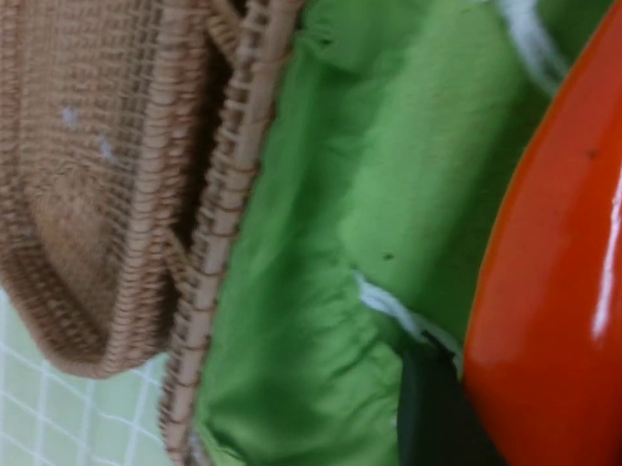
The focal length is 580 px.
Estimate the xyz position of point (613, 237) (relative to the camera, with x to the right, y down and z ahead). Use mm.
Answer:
(44, 1, 87)

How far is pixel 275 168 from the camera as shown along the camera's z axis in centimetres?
14.4

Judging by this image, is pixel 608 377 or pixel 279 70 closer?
pixel 608 377

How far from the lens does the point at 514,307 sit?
3.65 inches

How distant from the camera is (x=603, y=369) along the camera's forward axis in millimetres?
91

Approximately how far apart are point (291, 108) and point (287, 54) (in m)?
0.012

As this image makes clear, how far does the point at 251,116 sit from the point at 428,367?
0.070 metres

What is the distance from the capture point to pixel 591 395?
0.091 m

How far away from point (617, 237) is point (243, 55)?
0.284ft

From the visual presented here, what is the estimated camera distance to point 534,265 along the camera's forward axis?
91 mm

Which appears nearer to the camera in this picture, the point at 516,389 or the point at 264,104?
the point at 516,389

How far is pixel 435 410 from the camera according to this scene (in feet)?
0.305

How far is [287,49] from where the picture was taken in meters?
0.131

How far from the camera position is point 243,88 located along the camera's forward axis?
13.7 cm

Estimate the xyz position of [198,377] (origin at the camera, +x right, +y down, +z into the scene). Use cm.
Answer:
(-3.3, 4.3, 17.3)

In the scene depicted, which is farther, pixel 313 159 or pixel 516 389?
pixel 313 159

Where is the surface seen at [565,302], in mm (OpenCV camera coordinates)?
(38, 11, 90)

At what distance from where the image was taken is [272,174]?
0.145m
